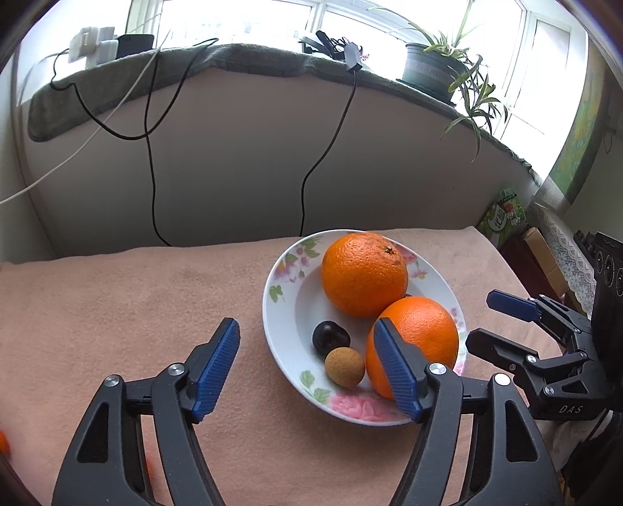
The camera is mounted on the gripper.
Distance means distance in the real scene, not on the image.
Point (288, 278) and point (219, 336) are 9 cm apart.
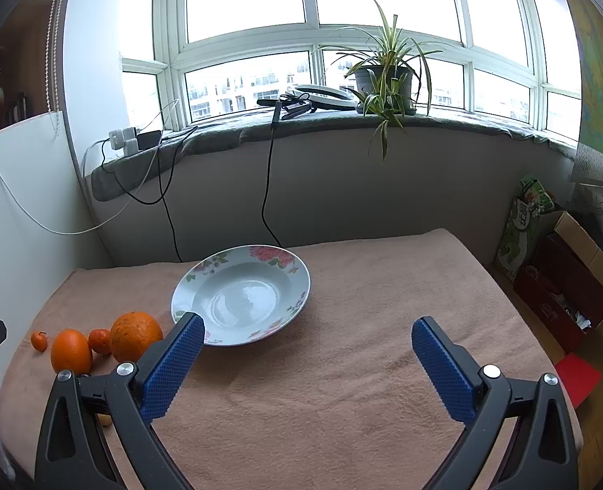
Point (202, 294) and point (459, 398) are 32 cm apart.
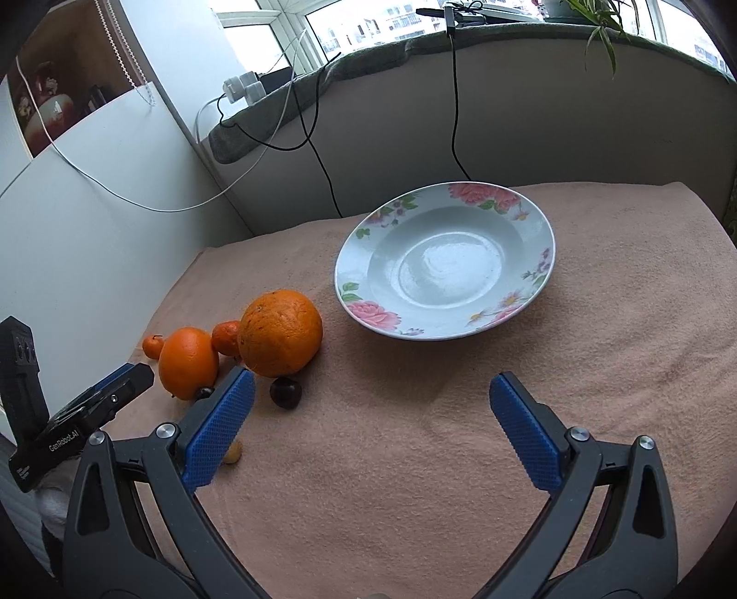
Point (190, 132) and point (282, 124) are 24 cm apart.
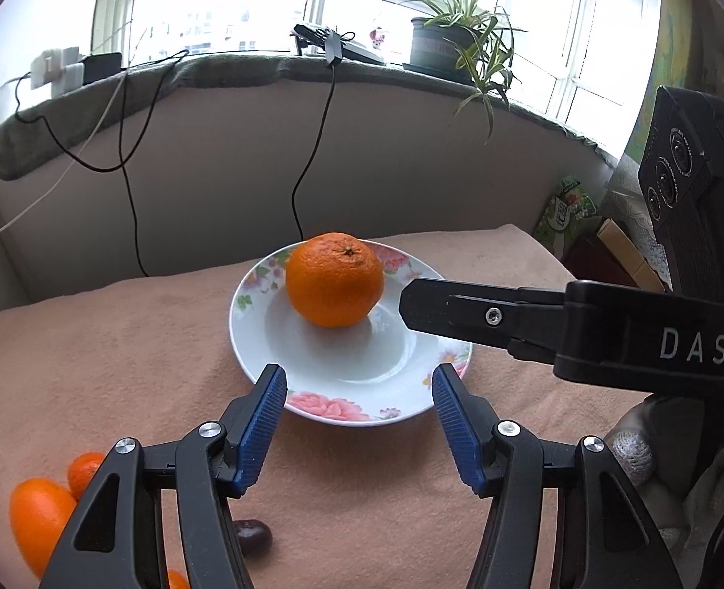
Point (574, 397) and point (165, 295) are 38 cm apart.
